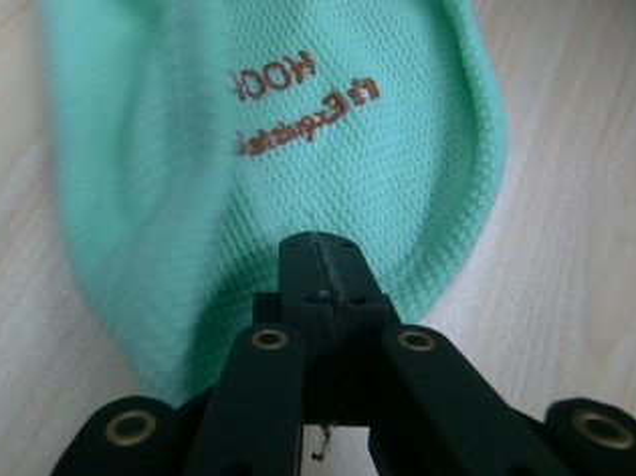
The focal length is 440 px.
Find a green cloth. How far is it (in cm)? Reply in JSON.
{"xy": [271, 152], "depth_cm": 11.9}
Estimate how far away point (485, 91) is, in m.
0.13
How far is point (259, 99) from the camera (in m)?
0.12
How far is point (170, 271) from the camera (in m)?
0.09
